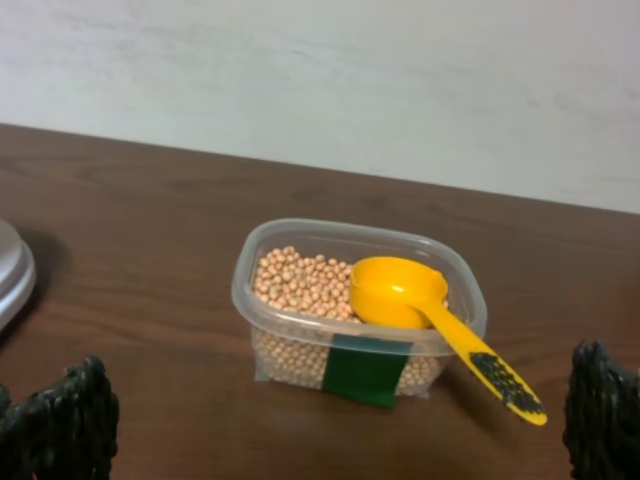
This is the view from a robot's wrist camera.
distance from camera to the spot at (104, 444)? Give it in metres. The spot at (104, 444) sits about 0.092 m away.
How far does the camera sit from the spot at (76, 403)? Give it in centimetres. The spot at (76, 403) sits about 8.4 cm away.
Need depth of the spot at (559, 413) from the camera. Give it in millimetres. It's 306 mm away.
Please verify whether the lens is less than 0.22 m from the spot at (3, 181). No
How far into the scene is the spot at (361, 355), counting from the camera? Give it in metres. The camera is 0.265 m from the spot at (361, 355).
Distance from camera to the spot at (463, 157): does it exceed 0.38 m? Yes
